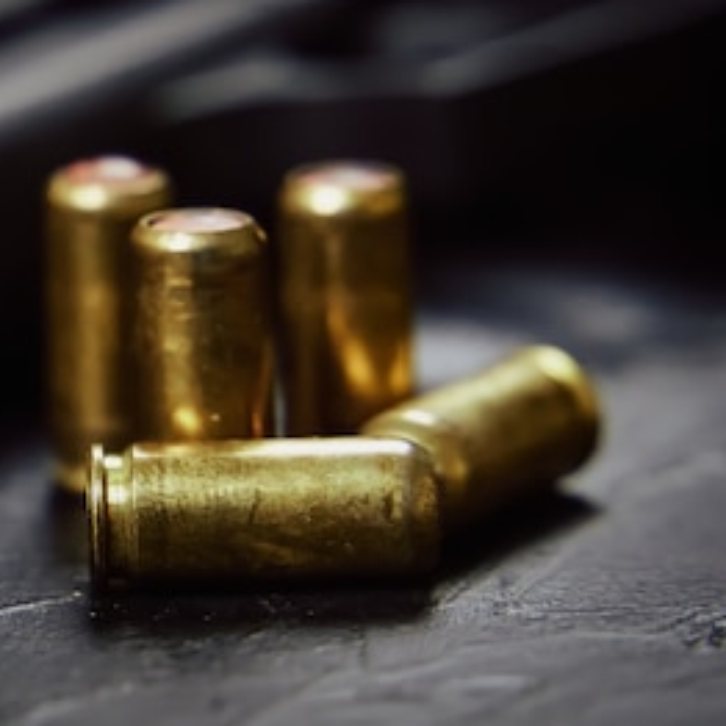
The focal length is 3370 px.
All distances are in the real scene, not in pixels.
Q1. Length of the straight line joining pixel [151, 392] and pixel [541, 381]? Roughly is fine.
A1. 0.03 meters

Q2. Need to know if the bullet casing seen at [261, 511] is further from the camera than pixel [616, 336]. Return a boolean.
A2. false

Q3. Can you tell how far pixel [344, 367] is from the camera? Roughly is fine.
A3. 0.24 meters

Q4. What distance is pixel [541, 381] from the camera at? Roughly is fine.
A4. 0.24 meters

